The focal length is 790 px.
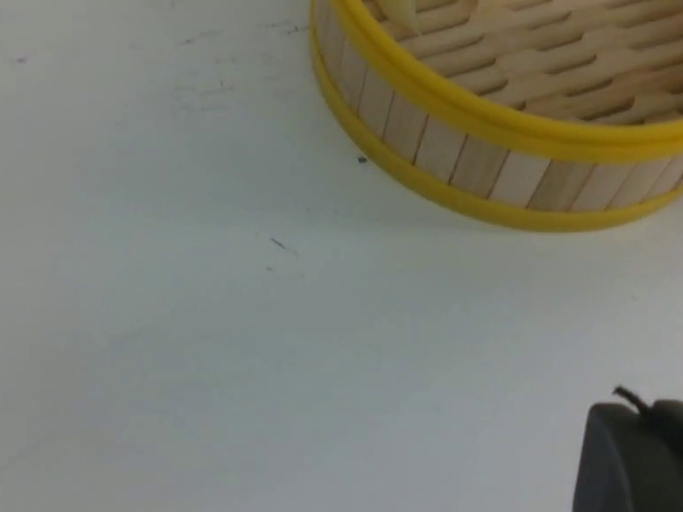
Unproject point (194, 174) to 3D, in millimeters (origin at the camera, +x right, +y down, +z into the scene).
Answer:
(-67, -37, 357)

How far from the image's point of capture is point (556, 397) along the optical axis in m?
0.325

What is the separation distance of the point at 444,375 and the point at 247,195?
0.118 metres

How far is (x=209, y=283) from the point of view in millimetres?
331

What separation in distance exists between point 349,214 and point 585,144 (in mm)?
105

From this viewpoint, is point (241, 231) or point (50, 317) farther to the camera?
point (241, 231)

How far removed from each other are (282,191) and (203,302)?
66mm

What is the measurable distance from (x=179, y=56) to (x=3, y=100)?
0.277ft

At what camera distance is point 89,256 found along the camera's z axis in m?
0.330

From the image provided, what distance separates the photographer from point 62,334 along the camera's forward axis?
1.023 ft

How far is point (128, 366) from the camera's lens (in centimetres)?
30.8

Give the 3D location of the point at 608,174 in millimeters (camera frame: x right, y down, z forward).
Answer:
(111, -34, 334)

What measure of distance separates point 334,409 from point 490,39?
0.636 feet

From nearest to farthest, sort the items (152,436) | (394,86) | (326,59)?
(152,436) → (394,86) → (326,59)

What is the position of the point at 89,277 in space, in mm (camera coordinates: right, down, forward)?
(-104, 9, 325)

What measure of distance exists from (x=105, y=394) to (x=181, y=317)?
0.043m

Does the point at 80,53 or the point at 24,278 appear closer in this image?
the point at 24,278

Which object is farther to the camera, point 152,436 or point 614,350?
point 614,350

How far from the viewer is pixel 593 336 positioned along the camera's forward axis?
341 mm

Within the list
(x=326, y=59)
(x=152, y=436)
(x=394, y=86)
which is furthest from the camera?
(x=326, y=59)

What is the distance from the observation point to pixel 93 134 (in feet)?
1.184

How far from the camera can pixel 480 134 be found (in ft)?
1.053

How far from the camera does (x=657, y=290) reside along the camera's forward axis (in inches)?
14.05
